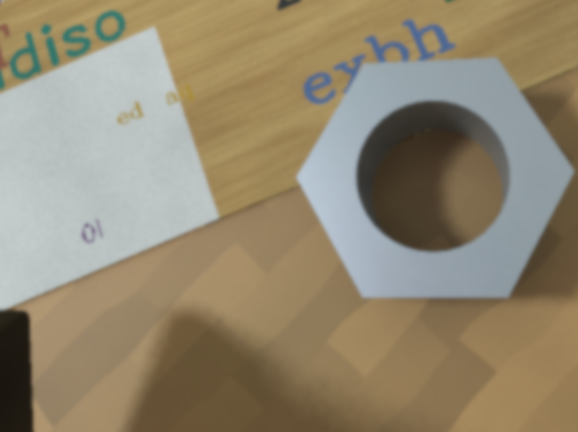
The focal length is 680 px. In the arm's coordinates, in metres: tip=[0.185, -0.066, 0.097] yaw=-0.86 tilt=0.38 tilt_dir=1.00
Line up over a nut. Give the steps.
Nut: at (405, 112)
Spot straight below the gripper: (350, 386)
Offset right in the image ≈ 0.010 m
Offset up in the image ≈ 0.047 m
Image right, in the arm's axes = (cos(yaw), sin(yaw)) = (cos(-0.86), sin(-0.86)) = (0.652, -0.758)
Image up, in the arm's axes = (-sin(yaw), cos(yaw)) = (0.758, 0.652)
Move = offset right × image right + offset up × image up = 0.010 × (0.652, -0.758) + 0.047 × (0.758, 0.652) = (0.042, 0.023) m
New position = tip + move = (0.185, -0.066) + (0.042, 0.023) = (0.227, -0.043) m
Length of the move = √(0.042² + 0.023²) = 0.048 m
Lined up to begin with (within 0.02 m)? 0.048 ≥ 0.02, so no
